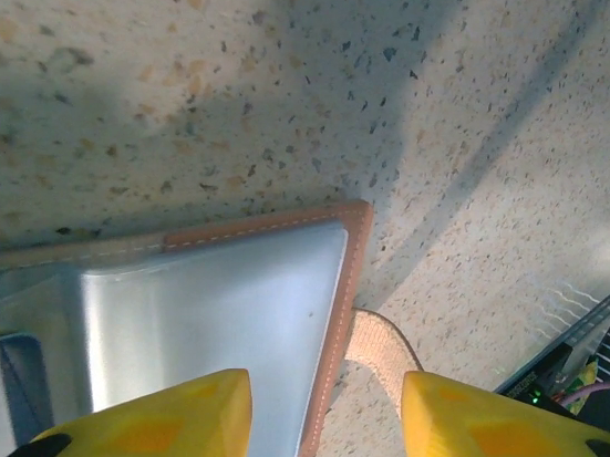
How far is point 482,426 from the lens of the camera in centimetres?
6.6

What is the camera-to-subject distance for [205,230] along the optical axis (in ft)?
0.304

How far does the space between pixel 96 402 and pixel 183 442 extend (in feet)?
0.099

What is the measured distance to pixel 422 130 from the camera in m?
0.127

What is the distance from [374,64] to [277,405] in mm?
97

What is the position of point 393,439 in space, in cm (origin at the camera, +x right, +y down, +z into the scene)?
(4.8, 11.4, 22.9)

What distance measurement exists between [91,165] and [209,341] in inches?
1.76

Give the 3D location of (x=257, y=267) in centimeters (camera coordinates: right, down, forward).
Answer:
(-1.1, 0.9, 9.8)

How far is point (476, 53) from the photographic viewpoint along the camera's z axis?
127mm

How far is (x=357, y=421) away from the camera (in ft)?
0.620

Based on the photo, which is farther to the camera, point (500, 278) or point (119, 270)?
point (500, 278)

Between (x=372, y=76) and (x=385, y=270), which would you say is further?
(x=385, y=270)

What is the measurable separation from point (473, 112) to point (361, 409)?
130 millimetres

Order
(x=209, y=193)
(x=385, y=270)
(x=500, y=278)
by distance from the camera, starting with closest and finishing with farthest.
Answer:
(x=209, y=193) → (x=385, y=270) → (x=500, y=278)

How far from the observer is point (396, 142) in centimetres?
12.2

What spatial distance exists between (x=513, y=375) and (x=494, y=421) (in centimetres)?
32.2

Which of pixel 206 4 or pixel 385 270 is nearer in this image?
pixel 206 4

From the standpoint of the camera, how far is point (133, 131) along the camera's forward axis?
3.01 inches

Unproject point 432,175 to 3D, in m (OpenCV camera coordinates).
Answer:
(0.042, -0.017, 0.141)

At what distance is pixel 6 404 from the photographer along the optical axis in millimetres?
71

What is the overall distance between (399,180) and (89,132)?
8.7 cm

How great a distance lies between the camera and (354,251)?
0.125 metres

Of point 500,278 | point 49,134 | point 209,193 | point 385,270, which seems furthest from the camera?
point 500,278
